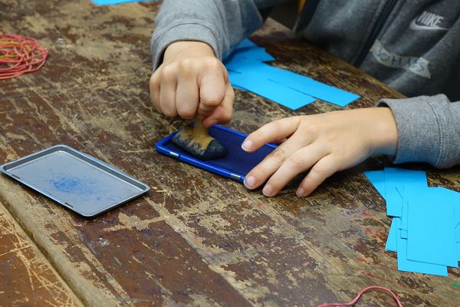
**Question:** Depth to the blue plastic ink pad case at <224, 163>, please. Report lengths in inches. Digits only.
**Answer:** 33.6

